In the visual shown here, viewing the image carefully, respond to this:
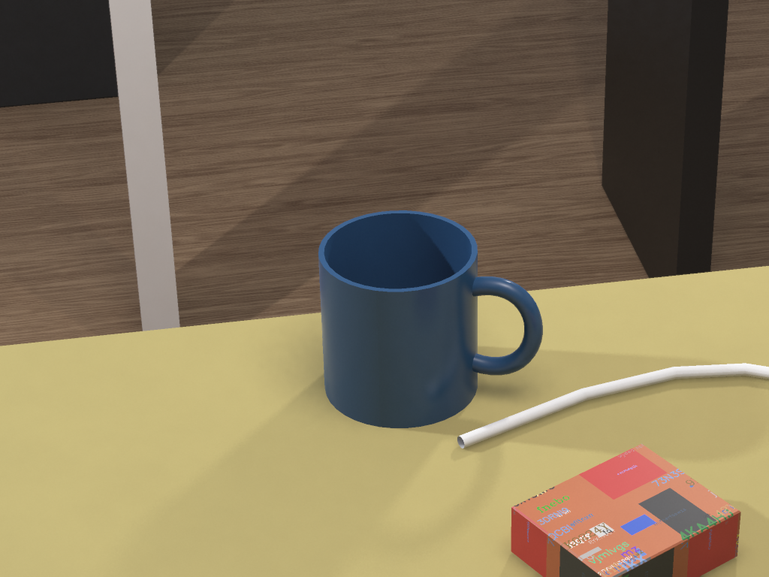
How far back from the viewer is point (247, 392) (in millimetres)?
1142

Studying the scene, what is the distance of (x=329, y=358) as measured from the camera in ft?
3.66

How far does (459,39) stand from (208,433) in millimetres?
2216

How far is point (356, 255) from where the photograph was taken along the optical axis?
1.14 meters

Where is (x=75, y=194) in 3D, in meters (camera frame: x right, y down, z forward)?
(-0.425, -0.130, 2.871)

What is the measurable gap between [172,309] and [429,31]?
98.6 cm

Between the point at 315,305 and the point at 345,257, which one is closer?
the point at 345,257

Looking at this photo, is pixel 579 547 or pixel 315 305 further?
pixel 315 305

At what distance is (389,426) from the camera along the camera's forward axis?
111.0cm

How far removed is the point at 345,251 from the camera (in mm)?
1132

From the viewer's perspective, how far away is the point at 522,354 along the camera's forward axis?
1107 millimetres

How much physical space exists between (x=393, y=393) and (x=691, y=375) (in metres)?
0.17

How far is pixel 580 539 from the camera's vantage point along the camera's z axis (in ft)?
3.22

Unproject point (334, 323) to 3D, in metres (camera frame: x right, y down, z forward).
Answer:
(-0.026, 0.018, 1.096)

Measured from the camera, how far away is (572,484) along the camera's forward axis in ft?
3.34

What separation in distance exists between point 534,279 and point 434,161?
344 millimetres

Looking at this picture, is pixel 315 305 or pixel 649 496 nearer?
pixel 649 496

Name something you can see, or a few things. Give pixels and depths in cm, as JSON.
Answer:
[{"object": "mug", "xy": [410, 330], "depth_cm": 107.8}]
